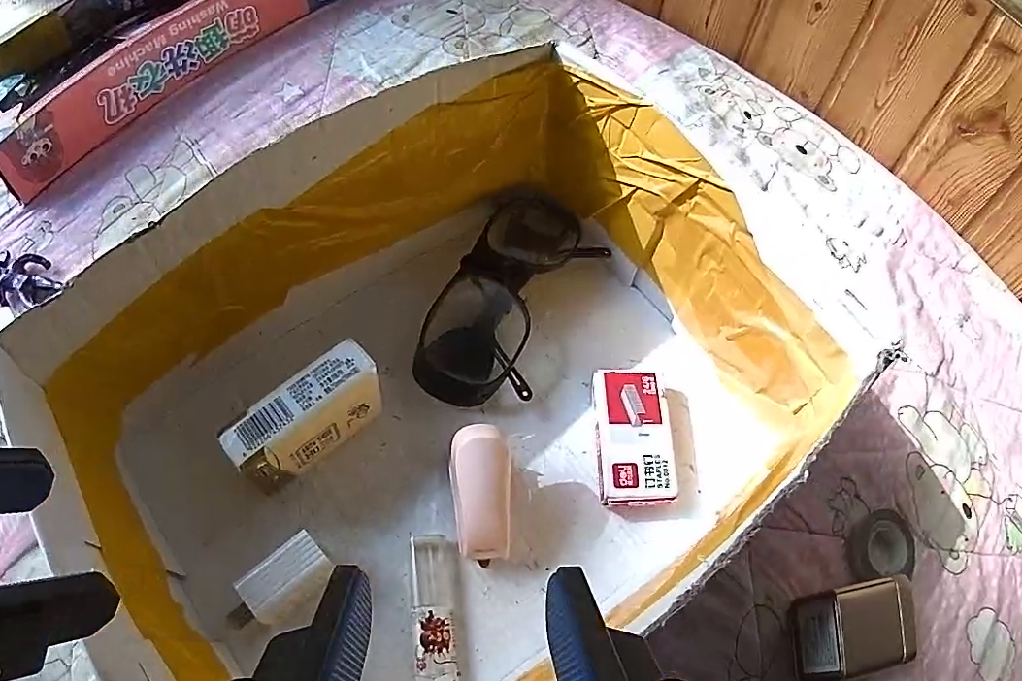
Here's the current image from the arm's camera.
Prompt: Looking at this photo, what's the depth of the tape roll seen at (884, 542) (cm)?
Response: around 27.5 centimeters

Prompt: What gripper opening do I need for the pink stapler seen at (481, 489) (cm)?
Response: around 2.6 centimeters

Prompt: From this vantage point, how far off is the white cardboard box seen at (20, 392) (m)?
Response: around 0.195 meters

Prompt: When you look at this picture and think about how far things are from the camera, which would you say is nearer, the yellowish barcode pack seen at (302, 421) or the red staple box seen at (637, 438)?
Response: the yellowish barcode pack

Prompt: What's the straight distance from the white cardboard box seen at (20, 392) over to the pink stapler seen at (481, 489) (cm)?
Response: around 20.2 centimeters

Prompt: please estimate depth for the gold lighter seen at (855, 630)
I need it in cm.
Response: around 22.3 centimeters

